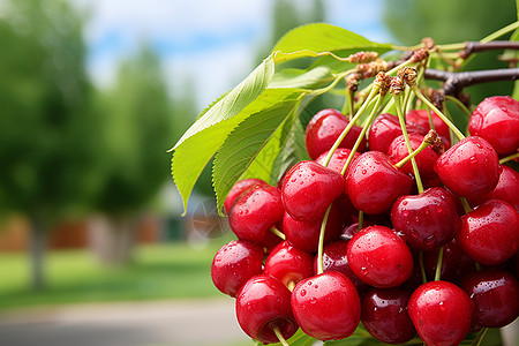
### Jaw opening for the cherry at [326, 306]? Measure in cm.
2.4 centimetres

### What would a ruler say the cherry stem at [407, 142] is, lengthwise? Measure in cm.
3.4 centimetres

### Estimate how far from the lens the green leaf at [212, 142] is. Measure in cm.
33.3 centimetres

